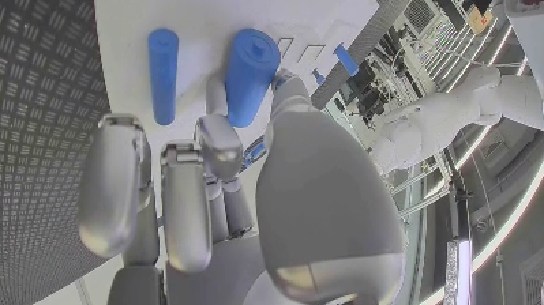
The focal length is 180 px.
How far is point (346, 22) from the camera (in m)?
0.219
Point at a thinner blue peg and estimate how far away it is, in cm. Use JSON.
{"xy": [162, 74], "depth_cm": 7.6}
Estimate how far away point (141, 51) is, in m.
0.077
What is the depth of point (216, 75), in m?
0.130
